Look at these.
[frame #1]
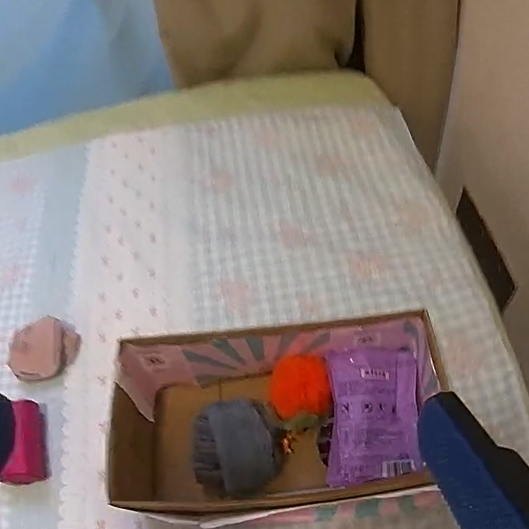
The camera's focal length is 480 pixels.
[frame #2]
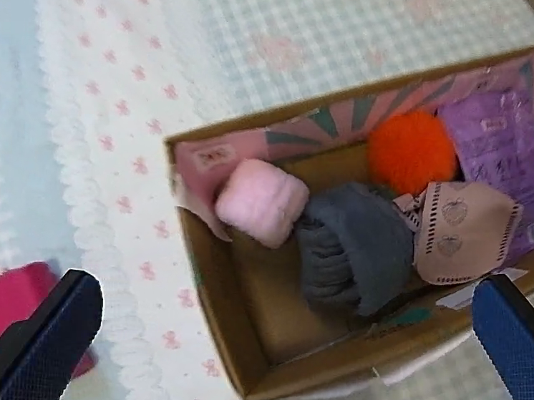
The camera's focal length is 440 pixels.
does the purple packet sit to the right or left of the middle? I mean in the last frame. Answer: Right
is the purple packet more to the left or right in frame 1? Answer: Right
